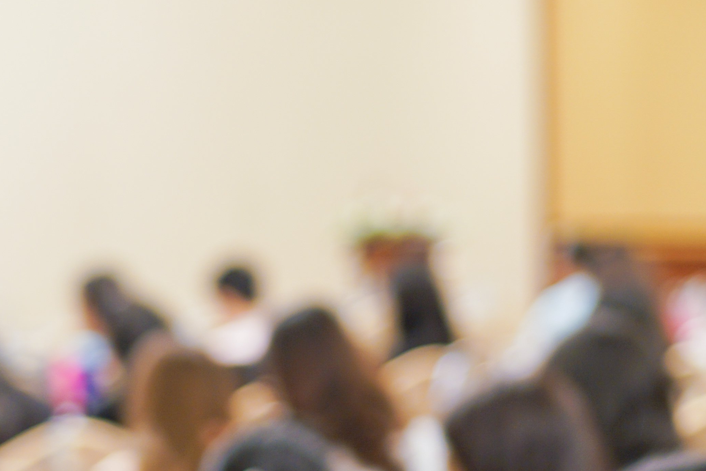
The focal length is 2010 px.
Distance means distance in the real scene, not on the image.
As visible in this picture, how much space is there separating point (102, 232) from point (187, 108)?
3.55 ft

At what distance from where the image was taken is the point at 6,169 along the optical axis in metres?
13.3

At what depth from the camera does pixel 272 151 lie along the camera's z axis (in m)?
14.3

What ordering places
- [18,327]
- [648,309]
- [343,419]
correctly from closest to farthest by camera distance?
[343,419] < [648,309] < [18,327]

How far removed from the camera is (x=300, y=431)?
360 cm

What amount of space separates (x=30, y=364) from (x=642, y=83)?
22.7 ft

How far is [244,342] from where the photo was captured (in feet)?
28.6

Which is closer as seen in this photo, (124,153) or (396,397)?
(396,397)

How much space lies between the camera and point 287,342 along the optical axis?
531 centimetres

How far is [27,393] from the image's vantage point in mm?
6534

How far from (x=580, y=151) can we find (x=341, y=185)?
189cm

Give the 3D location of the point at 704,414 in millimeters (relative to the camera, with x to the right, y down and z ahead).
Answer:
(1112, 566, 6509)

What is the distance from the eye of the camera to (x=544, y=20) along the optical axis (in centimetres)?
1530

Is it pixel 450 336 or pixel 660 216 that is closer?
pixel 450 336

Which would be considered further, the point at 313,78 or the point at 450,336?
the point at 313,78

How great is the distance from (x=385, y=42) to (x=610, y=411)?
9.98m

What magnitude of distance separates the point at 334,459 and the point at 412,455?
0.62 m

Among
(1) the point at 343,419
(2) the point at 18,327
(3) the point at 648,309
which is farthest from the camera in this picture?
(2) the point at 18,327

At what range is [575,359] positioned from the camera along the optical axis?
493cm

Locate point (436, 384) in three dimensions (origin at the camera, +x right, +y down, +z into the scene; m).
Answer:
(0.29, 0.53, 7.19)

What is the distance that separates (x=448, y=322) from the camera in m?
8.39

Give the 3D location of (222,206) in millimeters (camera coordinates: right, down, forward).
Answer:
(-919, -205, 14086)

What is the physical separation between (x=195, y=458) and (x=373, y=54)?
1045 cm
